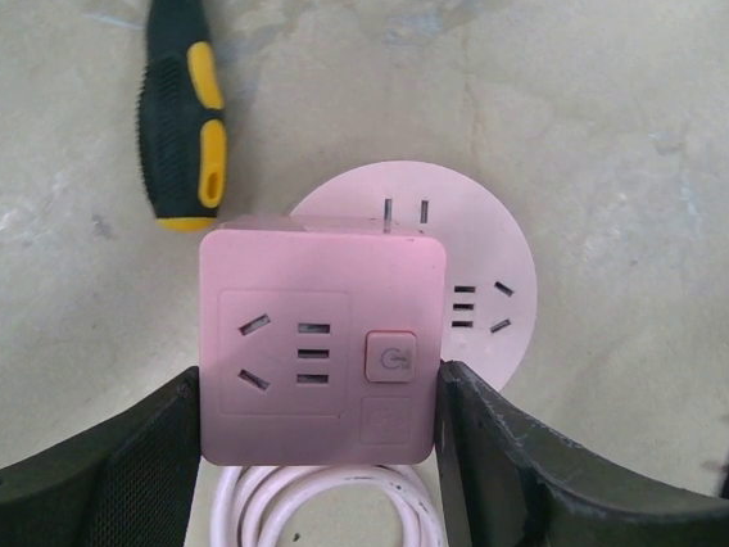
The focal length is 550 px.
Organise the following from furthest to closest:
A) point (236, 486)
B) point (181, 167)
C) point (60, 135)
point (236, 486) > point (60, 135) > point (181, 167)

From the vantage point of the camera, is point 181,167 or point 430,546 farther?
point 430,546

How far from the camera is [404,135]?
0.214 m

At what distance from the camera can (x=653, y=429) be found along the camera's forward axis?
246mm

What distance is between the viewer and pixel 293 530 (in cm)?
23.5

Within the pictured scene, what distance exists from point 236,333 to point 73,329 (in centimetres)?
11.7

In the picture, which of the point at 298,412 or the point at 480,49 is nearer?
the point at 298,412

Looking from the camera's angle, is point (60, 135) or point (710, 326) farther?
point (710, 326)

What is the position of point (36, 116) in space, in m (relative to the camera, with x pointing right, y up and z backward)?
(-0.119, 0.057, -0.198)

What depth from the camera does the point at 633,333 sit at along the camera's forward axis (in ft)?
0.779

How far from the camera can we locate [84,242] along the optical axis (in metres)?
0.207

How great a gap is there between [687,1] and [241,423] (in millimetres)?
229

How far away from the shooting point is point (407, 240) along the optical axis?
0.433 feet

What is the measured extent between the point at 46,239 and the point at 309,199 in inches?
3.97

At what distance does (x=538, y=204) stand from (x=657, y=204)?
0.170ft

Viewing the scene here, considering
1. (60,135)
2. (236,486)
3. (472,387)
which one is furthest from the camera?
(236,486)

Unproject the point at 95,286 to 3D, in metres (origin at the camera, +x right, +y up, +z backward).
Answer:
(-0.103, -0.005, -0.210)

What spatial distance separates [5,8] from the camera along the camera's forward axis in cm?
19.1

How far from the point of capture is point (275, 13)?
20.2cm

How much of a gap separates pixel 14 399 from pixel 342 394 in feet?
0.511

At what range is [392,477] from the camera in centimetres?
23.4

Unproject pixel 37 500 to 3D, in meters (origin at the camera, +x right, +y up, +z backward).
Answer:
(-0.039, -0.027, -0.064)

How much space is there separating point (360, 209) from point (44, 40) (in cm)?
12.8
